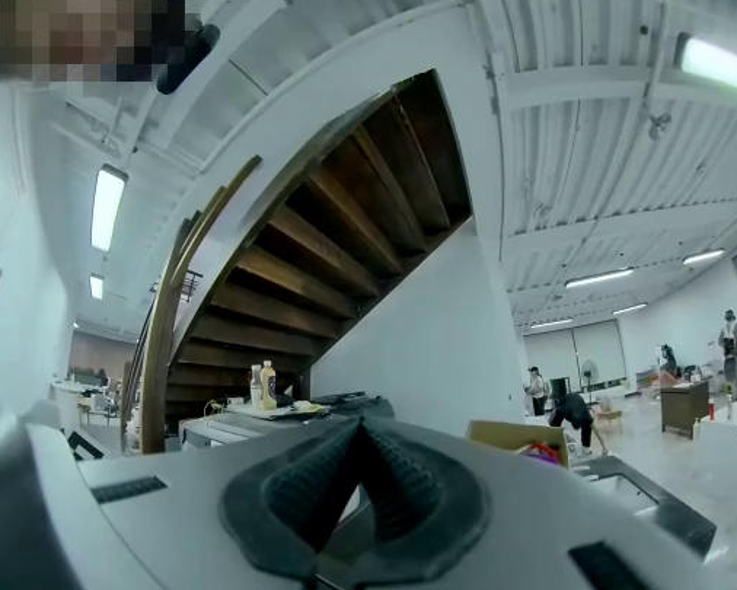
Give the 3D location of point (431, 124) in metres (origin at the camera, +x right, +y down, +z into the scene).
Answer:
(0.374, -1.021, 1.123)

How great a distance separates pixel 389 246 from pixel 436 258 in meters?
0.468

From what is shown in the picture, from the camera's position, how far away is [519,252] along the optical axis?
220.5 centimetres

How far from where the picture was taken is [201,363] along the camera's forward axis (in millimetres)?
1311

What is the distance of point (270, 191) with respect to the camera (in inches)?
38.04

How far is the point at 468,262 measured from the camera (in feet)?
5.779

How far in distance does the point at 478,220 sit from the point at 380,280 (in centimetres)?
98.2

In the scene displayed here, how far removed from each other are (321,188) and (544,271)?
12.079ft

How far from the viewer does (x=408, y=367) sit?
5.505ft

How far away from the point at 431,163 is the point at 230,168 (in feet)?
4.250

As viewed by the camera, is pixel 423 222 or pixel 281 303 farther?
pixel 423 222

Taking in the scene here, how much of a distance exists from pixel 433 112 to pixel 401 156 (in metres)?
0.321

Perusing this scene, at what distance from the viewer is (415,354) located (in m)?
1.689

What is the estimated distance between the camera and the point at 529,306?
411.8 centimetres

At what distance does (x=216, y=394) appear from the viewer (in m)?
1.573

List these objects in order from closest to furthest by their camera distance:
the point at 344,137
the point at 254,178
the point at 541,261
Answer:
the point at 344,137 < the point at 254,178 < the point at 541,261

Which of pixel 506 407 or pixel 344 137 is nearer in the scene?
pixel 344 137

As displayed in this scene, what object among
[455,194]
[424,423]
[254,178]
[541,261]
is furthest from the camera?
[541,261]

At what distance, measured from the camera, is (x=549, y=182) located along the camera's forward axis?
151.0 centimetres

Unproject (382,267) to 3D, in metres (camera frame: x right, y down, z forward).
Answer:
(0.113, -0.228, 1.793)

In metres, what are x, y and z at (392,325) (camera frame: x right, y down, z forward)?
(0.206, 0.260, 1.855)

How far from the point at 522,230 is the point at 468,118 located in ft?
5.775

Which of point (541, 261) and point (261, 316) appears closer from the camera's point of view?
point (261, 316)
